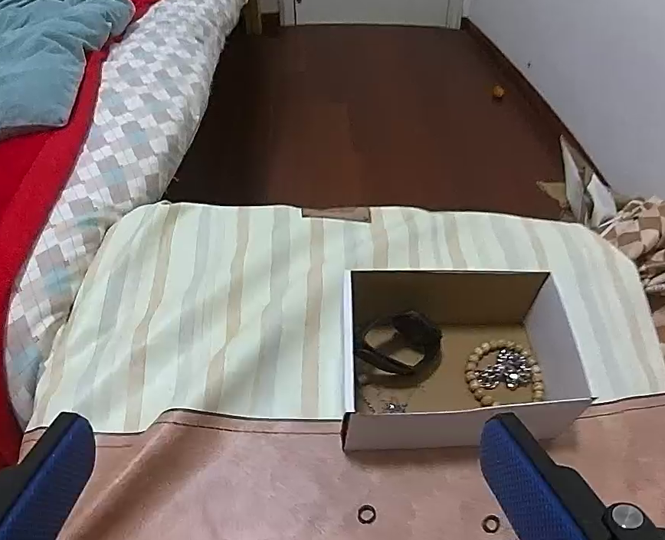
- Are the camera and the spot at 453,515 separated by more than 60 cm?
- no
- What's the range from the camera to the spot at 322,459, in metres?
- It's about 0.324 m away.
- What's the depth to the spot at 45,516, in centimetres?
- Around 7.3 cm.
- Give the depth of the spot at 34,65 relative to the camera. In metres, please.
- That's 0.550 m.
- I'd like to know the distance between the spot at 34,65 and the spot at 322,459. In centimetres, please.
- About 66.3 cm, straight-line.
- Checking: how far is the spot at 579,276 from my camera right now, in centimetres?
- It's roughly 44.5 cm from the lens.
